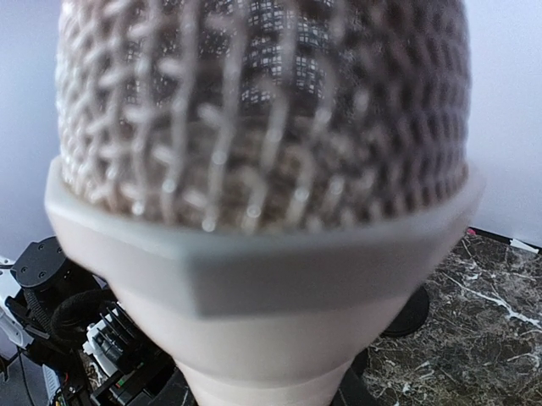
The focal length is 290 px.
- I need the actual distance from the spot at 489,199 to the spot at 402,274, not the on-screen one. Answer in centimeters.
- 54.9 cm
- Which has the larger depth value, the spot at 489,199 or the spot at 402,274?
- The spot at 489,199
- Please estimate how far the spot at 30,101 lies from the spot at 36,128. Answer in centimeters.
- 7.0 cm
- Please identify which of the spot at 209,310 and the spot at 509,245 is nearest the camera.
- The spot at 209,310
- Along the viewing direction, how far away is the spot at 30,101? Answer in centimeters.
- 50.8 cm
